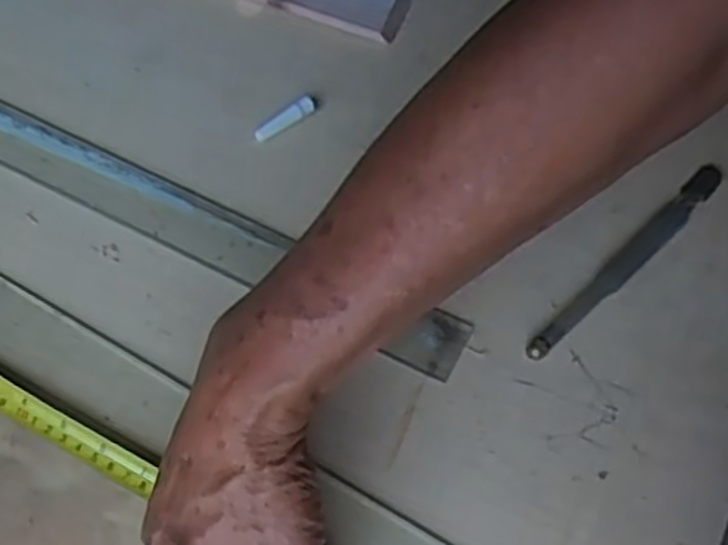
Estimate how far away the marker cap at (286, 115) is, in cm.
51.4
